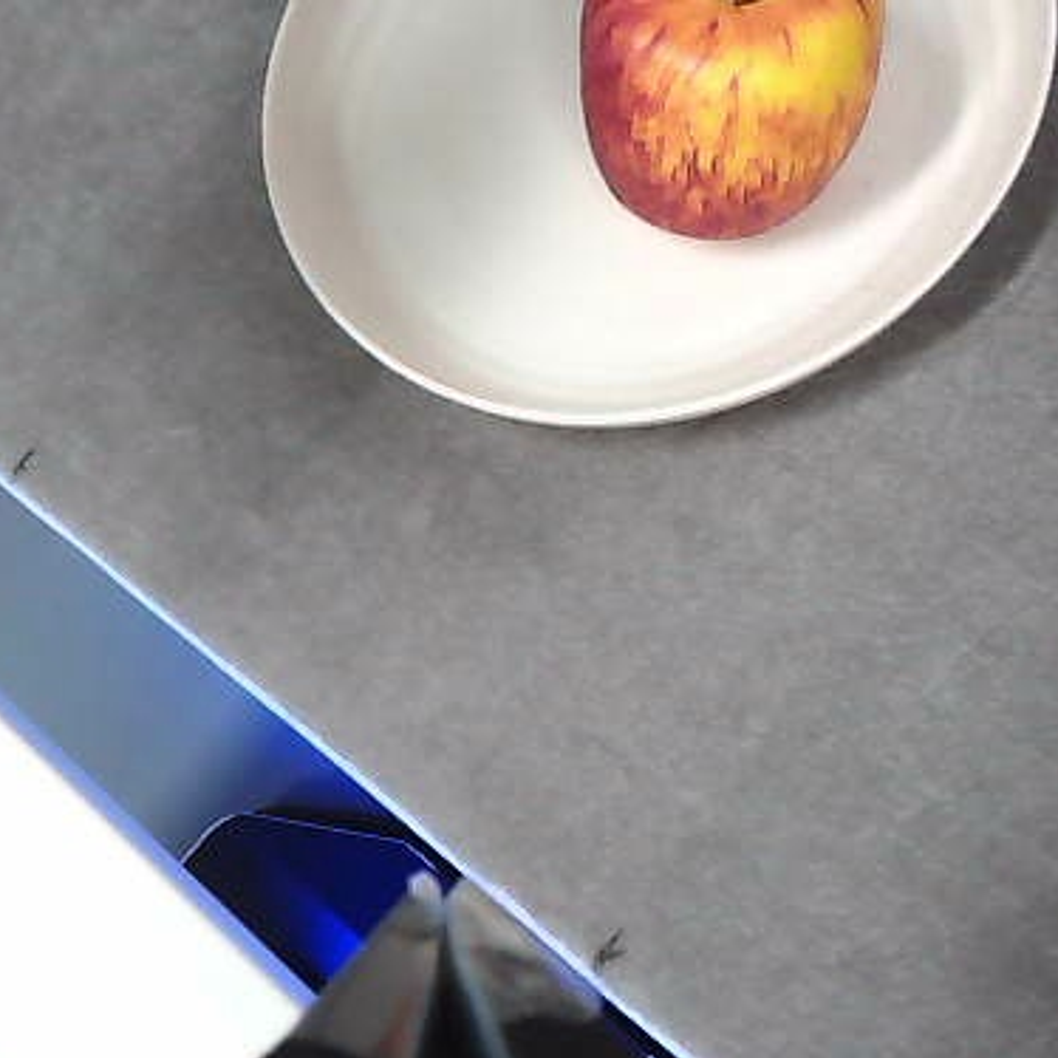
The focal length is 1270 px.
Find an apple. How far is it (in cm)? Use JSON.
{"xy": [722, 106], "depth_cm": 27.5}
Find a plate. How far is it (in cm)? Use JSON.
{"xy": [454, 224], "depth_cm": 35.5}
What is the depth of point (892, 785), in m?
0.293
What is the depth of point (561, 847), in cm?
31.0
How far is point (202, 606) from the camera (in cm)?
35.0
